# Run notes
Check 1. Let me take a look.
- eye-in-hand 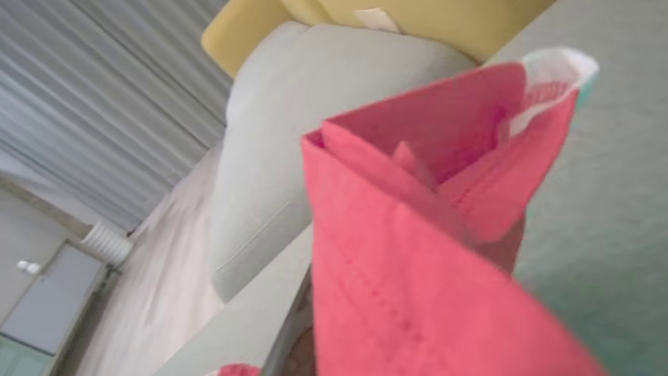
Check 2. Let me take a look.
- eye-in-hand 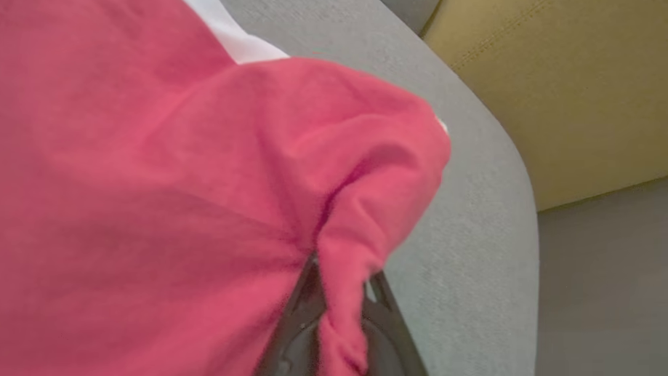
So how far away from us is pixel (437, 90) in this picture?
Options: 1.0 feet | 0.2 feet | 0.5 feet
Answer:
1.0 feet
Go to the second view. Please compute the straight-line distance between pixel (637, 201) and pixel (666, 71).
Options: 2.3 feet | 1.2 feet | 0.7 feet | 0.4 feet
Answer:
0.7 feet
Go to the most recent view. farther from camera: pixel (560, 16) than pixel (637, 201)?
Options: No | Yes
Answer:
No
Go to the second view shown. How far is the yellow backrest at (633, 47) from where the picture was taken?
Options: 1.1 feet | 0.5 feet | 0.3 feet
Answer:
1.1 feet
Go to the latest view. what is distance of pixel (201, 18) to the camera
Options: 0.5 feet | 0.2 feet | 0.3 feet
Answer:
0.5 feet
